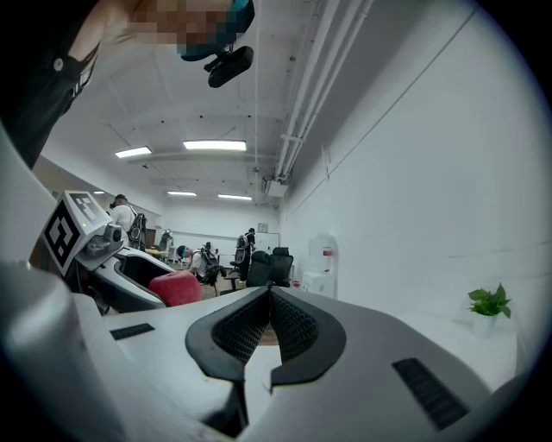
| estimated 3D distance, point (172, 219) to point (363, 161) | 6.58 metres |
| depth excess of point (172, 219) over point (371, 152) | 3.95 metres |
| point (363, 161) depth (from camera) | 1.02 metres |
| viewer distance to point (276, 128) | 2.44 metres |
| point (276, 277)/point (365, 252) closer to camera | point (365, 252) |
